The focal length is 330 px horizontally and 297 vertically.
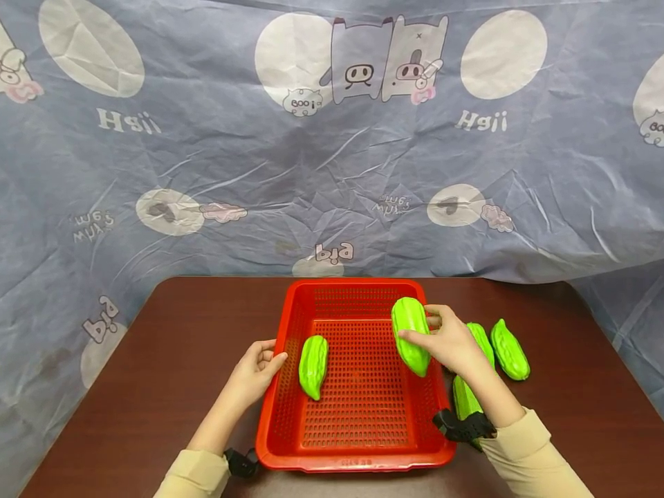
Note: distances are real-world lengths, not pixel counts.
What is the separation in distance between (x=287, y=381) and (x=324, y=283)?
0.733 feet

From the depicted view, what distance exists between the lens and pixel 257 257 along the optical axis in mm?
851

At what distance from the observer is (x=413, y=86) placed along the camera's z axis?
0.544 metres

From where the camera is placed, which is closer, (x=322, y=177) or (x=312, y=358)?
(x=312, y=358)

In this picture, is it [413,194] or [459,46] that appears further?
[413,194]

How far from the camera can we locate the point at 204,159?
24.86 inches

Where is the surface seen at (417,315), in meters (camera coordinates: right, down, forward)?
(0.125, 0.109, 0.472)

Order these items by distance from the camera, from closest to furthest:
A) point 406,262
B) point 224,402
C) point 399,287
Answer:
1. point 224,402
2. point 399,287
3. point 406,262

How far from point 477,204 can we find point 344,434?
0.571 meters

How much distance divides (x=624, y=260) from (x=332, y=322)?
0.531 m

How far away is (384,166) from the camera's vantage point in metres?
0.651

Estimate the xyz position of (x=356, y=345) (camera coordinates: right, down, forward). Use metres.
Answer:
(0.049, 0.213, 0.650)

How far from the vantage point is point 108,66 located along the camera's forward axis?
519 mm

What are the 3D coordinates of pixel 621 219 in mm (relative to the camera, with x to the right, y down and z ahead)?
(420, -48, 438)

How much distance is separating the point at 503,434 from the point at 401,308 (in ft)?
0.691

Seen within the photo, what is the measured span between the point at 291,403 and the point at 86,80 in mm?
642

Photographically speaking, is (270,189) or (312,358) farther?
(270,189)

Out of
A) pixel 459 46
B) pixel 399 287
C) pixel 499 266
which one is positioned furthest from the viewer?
pixel 499 266

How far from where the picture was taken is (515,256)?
0.649 metres

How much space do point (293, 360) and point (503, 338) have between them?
39.7cm

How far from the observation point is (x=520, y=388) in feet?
1.848

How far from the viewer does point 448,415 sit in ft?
1.247

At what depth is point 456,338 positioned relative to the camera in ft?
1.281
